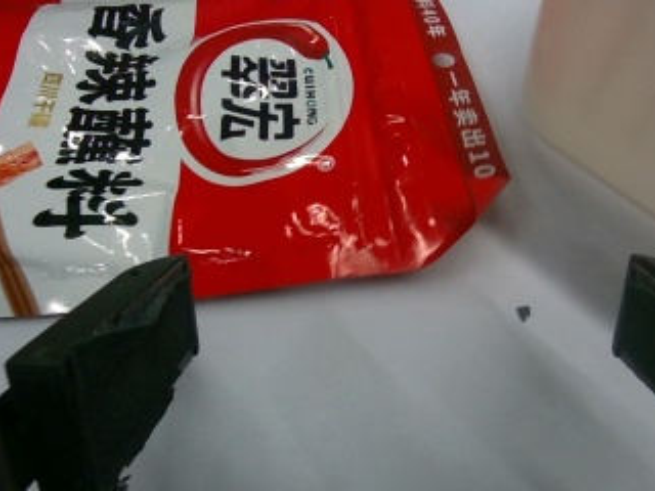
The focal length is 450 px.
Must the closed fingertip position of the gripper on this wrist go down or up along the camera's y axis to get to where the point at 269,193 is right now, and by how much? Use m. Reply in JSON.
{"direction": "up", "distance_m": 0.023}

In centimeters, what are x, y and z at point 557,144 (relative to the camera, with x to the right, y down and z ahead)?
(7.8, -3.4, 14.4)

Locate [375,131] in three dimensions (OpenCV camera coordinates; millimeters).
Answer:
(17, -38, 150)

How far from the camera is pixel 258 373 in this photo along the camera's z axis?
120mm

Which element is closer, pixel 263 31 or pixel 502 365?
pixel 502 365

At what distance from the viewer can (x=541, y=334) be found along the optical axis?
117 millimetres

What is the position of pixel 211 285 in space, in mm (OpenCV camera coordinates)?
(-33, 11, 132)

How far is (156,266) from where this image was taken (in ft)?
0.278

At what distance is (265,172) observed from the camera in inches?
5.79

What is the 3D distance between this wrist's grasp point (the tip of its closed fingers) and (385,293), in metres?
0.018

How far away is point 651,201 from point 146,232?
153mm

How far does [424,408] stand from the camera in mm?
111

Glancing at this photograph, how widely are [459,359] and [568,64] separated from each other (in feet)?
0.289

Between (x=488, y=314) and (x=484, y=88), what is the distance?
0.298 feet

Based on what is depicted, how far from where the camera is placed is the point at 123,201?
14.3 centimetres

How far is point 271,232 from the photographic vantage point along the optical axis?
13.8 cm

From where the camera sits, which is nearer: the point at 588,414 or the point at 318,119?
the point at 588,414

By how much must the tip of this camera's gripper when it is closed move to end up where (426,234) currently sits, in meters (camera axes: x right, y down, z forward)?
(0.011, -0.010, 0.021)

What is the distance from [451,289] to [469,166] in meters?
0.044

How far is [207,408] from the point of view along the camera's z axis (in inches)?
4.59

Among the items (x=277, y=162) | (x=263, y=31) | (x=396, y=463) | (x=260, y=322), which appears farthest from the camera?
(x=263, y=31)

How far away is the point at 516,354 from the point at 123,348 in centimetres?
9.4

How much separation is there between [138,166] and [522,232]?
0.408 ft

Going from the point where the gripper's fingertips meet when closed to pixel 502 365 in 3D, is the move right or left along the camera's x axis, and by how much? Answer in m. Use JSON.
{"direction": "right", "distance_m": 0.028}

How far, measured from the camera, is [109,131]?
157 millimetres

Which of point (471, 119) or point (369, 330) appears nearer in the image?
point (369, 330)

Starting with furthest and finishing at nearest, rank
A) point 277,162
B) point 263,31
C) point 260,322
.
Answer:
point 263,31 > point 277,162 > point 260,322
